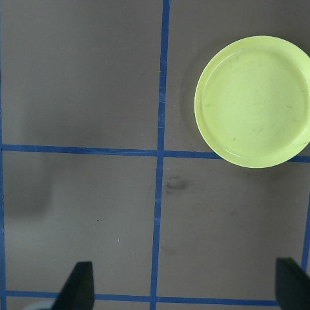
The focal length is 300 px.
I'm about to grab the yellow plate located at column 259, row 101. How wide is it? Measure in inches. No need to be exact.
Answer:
7 inches.
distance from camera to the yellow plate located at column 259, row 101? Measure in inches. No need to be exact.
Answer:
17 inches.
